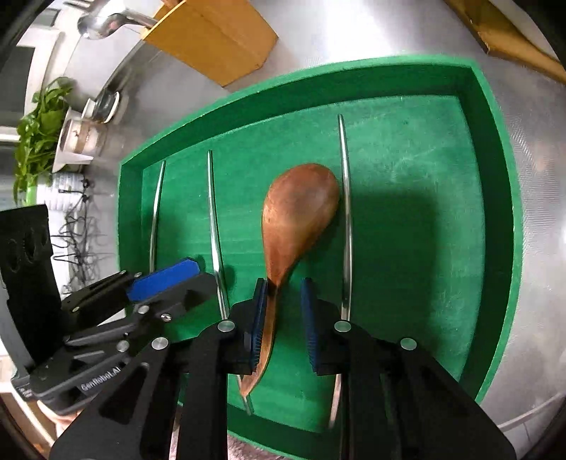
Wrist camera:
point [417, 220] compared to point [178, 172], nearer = point [417, 220]
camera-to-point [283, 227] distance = 109 mm
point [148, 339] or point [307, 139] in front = point [148, 339]
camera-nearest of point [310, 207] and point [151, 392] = point [151, 392]
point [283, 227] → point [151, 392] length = 92 mm
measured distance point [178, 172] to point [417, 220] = 193 mm
